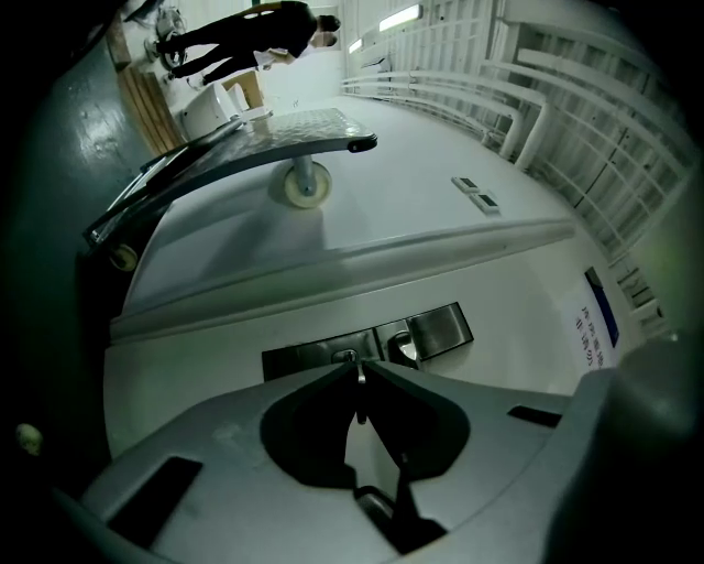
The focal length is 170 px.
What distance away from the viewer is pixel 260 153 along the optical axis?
0.801ft

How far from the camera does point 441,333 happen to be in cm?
22.8

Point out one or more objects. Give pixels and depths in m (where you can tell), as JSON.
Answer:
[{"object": "lock plate", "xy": [319, 357], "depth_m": 0.216}, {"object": "key", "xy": [361, 384]}]

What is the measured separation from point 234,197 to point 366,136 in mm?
532

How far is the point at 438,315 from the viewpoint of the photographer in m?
0.24

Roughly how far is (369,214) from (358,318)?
0.29 metres

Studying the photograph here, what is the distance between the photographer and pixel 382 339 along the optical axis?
225mm

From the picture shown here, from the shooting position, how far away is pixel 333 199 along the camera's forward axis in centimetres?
45.3

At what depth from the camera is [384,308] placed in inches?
10.16

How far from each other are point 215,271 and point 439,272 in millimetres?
515

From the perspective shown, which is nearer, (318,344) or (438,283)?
(318,344)

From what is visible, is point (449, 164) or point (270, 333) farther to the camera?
point (449, 164)

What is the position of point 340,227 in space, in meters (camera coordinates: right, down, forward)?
(-0.036, -0.133, 0.397)

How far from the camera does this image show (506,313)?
245 mm

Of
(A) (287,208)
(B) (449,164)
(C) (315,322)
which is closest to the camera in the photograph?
(C) (315,322)

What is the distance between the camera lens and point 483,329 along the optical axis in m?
0.23

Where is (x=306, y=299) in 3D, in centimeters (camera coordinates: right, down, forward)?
(-8.5, 3.1, 28.4)

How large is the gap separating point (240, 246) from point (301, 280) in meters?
0.24
